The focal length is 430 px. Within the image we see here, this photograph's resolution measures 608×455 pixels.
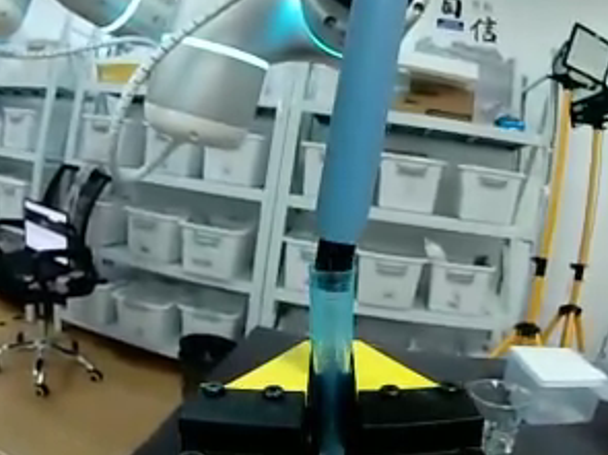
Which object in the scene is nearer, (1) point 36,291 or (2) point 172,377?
(1) point 36,291

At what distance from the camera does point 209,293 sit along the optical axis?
88.97 inches

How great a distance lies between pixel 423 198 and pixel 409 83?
0.658m

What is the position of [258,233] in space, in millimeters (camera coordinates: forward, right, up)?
(1917, -200, -28)

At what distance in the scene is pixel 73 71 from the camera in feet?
7.181

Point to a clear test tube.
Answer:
(326, 311)

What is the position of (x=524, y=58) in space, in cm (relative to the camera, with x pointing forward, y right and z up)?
(213.3, 126.4, 95.6)

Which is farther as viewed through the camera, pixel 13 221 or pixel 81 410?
pixel 13 221

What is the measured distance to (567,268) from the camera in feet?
6.925

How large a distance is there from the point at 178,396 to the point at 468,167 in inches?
63.92

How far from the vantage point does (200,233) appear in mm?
1888

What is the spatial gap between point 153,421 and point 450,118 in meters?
1.811

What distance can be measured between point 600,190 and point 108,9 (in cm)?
254.8

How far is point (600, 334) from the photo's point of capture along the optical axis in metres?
2.113

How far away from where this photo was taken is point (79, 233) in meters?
1.649

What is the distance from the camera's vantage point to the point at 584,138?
6.788 feet

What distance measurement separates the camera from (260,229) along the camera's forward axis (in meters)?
1.913

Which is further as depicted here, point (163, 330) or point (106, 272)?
point (106, 272)
